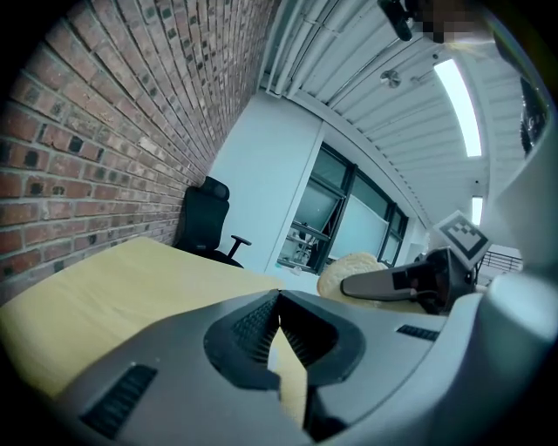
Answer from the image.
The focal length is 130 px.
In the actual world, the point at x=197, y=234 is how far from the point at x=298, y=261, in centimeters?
169.3 centimeters
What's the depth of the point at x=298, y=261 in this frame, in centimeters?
226.1 centimeters
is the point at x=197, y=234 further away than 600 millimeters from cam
yes
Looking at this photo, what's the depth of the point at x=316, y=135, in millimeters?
1675 millimeters
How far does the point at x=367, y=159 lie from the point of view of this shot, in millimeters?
1997 millimeters
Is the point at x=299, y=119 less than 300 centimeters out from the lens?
yes
